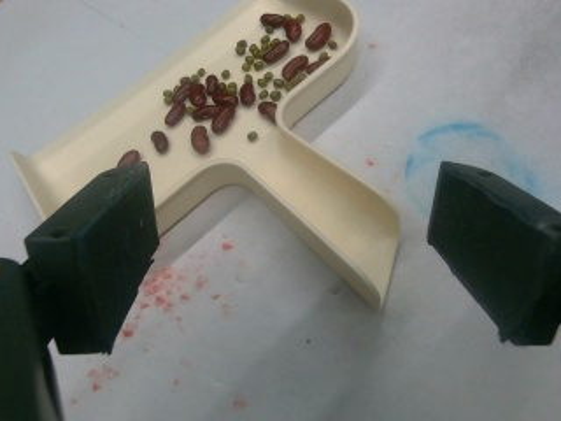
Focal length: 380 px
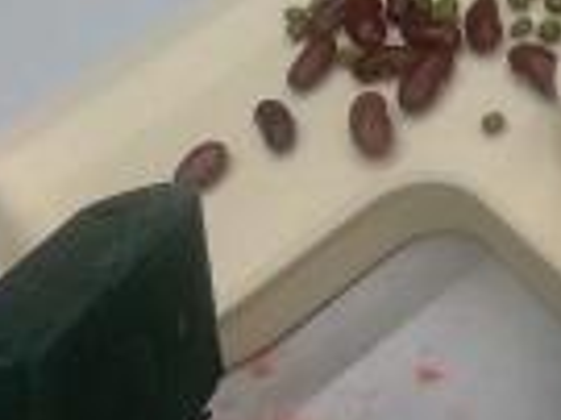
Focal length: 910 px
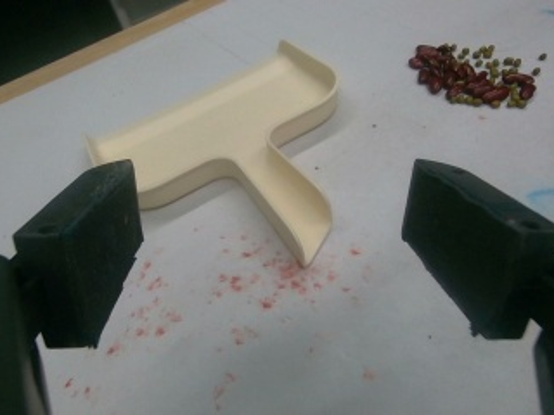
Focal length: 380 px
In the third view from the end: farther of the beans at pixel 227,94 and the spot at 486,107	The beans at pixel 227,94.
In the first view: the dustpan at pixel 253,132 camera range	7.1 inches.
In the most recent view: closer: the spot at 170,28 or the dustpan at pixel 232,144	The dustpan at pixel 232,144.
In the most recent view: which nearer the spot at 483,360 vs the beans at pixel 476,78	The spot at 483,360.
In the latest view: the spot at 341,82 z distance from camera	11.1 inches.
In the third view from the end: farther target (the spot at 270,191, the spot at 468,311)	The spot at 270,191.
